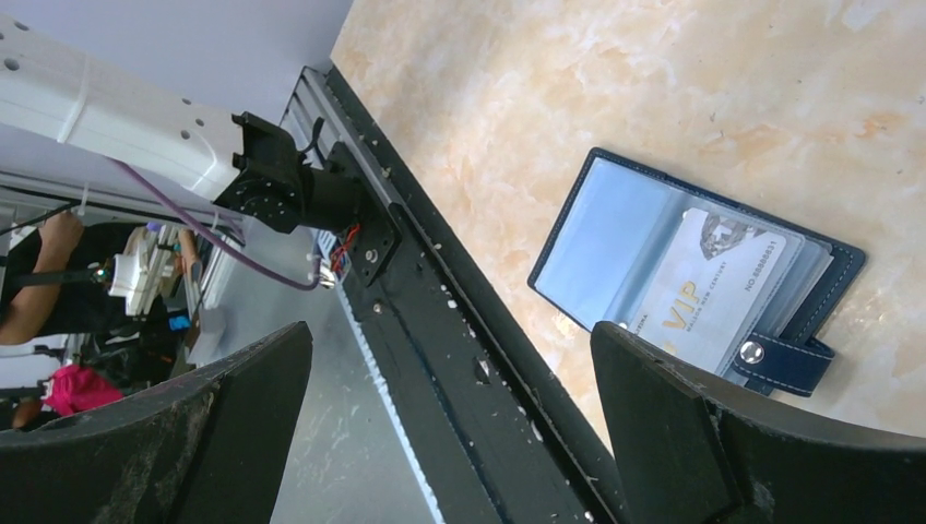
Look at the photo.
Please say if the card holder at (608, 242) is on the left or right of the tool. Right.
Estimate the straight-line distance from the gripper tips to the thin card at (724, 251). Roughly 0.156 m.
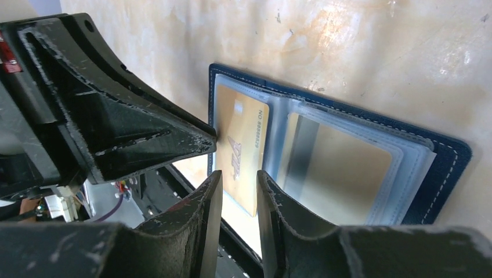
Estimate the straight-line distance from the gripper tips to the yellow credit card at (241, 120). Roughly 0.040 m.
